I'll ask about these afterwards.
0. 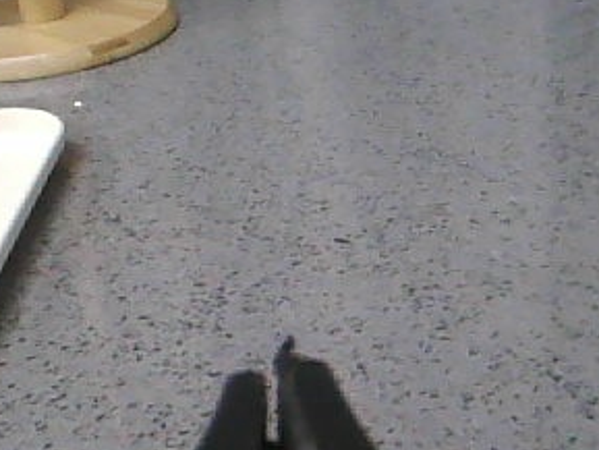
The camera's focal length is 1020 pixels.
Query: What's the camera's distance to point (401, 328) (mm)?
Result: 291 millimeters
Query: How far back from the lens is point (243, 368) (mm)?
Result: 281 millimeters
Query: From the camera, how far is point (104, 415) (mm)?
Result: 268 millimeters
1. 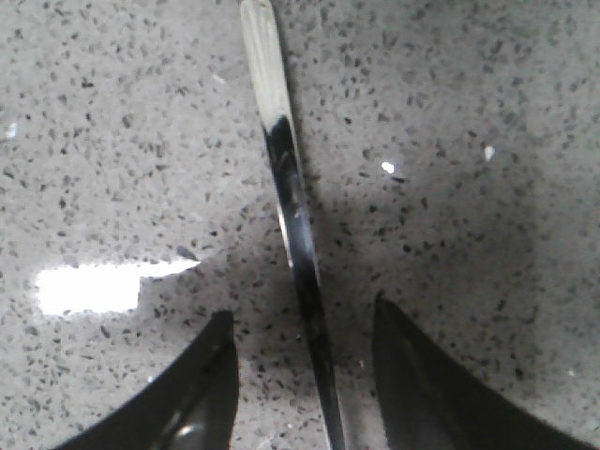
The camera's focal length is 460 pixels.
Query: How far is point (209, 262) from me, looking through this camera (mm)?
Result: 130 millimeters
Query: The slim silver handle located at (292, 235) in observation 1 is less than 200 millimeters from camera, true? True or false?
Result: true
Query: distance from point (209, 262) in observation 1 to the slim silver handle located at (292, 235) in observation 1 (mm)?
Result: 24 millimeters
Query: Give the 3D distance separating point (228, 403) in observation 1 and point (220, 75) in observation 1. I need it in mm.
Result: 81 millimeters
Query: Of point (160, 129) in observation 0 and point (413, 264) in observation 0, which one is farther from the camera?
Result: point (160, 129) in observation 0
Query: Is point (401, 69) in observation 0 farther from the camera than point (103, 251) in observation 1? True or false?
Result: true
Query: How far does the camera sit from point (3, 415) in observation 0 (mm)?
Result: 272 millimeters
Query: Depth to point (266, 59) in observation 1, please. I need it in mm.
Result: 122 millimeters
